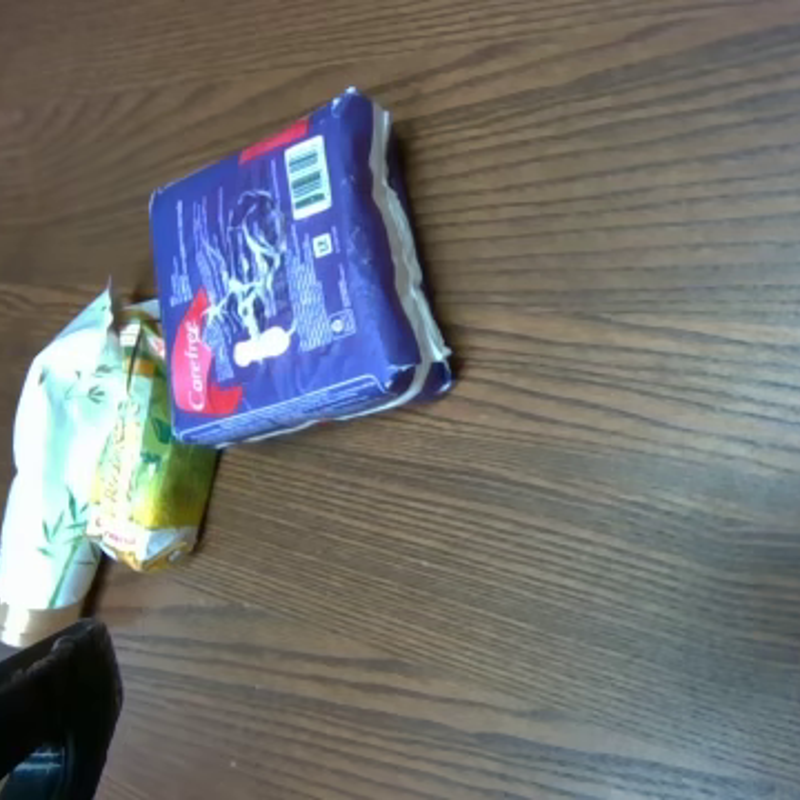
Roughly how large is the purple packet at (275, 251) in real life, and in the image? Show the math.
Real size ≈ 12.2 cm
Edge pixels: (249, 149), (319, 420)
Size in the image = √((319 − 249)² + (420 − 149)²) = 280 px
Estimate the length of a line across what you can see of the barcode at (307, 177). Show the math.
Real size ≈ 3.2 cm
Edge pixels: (302, 142), (313, 215)
Size in the image = √((313 − 302)² + (215 − 142)²) = 74 px
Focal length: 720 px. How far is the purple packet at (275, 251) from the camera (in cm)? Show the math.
Depth = focal length × real size ÷ size in the image = 720 × 12.2 ÷ 280 = 31.4 cm
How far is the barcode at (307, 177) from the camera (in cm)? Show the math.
Depth = focal length × real size ÷ size in the image = 720 × 3.2 ÷ 74 = 31.1 cm
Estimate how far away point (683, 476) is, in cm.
27.6
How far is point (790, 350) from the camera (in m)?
0.261
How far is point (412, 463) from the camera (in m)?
0.333
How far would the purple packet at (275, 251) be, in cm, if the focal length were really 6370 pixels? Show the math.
Depth = focal length × real size ÷ size in the image = 6370 × 12.2 ÷ 280 = 277.6 cm
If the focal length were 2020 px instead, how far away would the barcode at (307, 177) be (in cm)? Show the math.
Depth = focal length × real size ÷ size in the image = 2020 × 3.2 ÷ 74 = 87.4 cm
